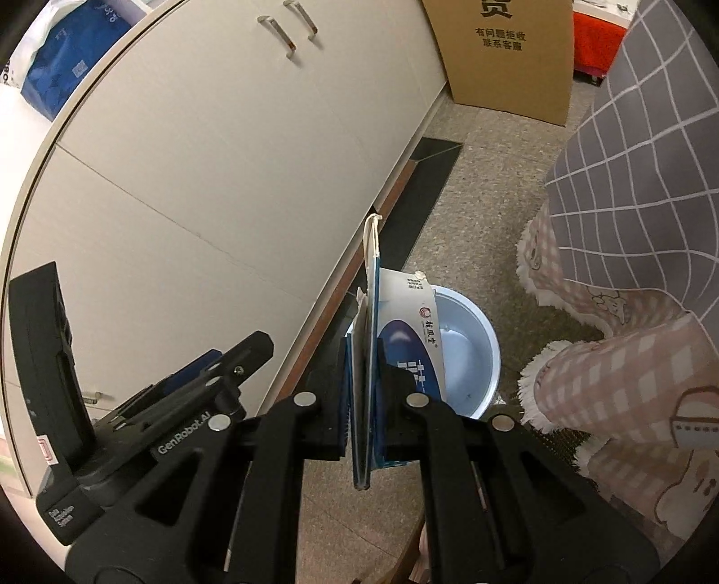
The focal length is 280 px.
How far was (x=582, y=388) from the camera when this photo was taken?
12.6cm

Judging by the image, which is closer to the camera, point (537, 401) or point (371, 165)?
point (537, 401)

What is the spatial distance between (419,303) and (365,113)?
1.948 ft

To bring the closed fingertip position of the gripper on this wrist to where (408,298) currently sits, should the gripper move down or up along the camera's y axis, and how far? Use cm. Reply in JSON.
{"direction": "up", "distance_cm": 2.4}

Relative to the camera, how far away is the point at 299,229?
22.69 inches

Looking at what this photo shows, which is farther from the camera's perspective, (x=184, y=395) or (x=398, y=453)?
(x=184, y=395)

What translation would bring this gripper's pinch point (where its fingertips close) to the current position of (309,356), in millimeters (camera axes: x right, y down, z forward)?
(-149, 194, 631)

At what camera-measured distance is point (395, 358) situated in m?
0.126

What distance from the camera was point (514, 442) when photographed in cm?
5.5

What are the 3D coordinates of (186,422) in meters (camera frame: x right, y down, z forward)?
(-0.066, 0.055, 0.078)

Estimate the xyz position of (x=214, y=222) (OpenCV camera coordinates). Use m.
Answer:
(-0.243, -0.089, 0.409)

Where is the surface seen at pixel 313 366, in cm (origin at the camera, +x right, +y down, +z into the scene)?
(-13.6, 25.9, 75.4)

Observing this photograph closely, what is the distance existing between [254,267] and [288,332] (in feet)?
0.735

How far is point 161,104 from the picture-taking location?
25.2cm

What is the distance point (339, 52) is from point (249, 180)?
34.1 cm

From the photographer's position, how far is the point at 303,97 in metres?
0.439

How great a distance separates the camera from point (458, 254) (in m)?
0.688

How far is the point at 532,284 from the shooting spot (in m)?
0.418

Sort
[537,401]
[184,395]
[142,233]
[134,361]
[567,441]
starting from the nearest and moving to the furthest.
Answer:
[184,395]
[537,401]
[142,233]
[134,361]
[567,441]

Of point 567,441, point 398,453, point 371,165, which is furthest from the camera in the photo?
point 371,165

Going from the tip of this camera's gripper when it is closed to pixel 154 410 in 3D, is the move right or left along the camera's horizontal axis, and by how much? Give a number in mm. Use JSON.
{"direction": "left", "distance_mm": 87}

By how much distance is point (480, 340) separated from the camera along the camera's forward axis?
0.426m

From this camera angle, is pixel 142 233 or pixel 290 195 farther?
pixel 290 195

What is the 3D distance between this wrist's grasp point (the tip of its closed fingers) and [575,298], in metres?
0.325

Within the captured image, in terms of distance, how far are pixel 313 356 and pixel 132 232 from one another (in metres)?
0.588

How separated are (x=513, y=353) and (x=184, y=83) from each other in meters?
0.805

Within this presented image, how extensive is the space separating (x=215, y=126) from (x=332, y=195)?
0.326 metres
